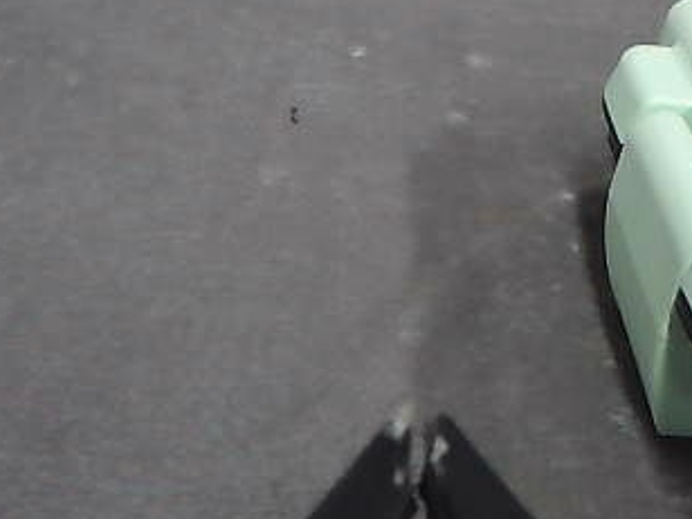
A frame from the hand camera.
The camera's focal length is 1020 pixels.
Operator: I'd like to know the distance between the spot at pixel (x=585, y=515) and the spot at pixel (x=290, y=302).
[a] 79mm
[b] 121mm
[c] 52mm
Robot: b
Operator: Depth to the spot at pixel (x=585, y=515), please.
[a] 192mm
[b] 94mm
[c] 275mm
[d] 134mm
Robot: c
Operator: Say which is more distant from the camera: the spot at pixel (x=113, y=5) or the spot at pixel (x=32, y=223).
[a] the spot at pixel (x=32, y=223)
[b] the spot at pixel (x=113, y=5)
Robot: b
Operator: which is nearer, the spot at pixel (x=410, y=517) or the spot at pixel (x=272, y=275)
[a] the spot at pixel (x=410, y=517)
[b] the spot at pixel (x=272, y=275)
Robot: a
